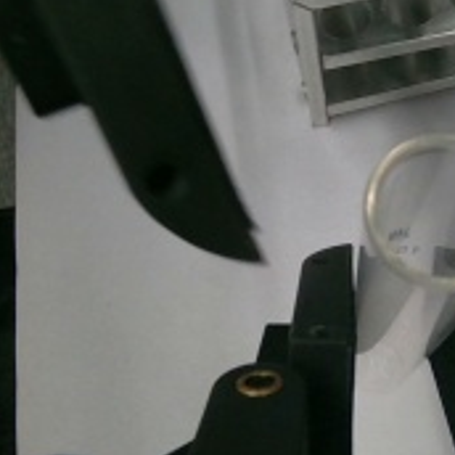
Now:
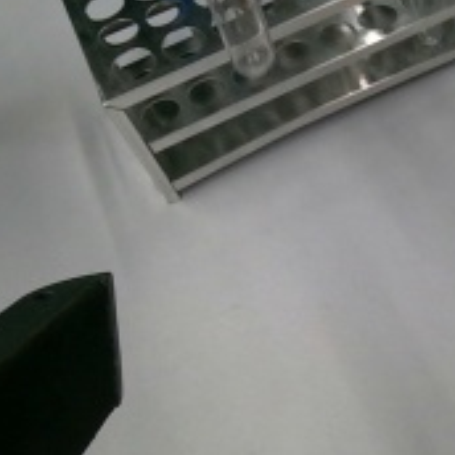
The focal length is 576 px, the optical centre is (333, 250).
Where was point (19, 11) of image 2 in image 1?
out of view
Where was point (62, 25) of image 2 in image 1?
out of view
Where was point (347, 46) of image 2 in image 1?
out of view
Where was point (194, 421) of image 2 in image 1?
hidden
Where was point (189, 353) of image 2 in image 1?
hidden
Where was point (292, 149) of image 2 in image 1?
out of view
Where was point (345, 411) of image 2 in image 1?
out of view
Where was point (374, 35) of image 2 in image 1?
out of view
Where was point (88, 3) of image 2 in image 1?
out of view
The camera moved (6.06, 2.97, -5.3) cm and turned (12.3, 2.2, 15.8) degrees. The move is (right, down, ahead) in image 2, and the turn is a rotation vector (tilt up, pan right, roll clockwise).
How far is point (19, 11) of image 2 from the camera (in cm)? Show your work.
In image 1: out of view, so can't triangulate
Depth ≈ 40.1 cm
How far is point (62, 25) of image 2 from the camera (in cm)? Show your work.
In image 1: out of view, so can't triangulate
Depth ≈ 38.7 cm
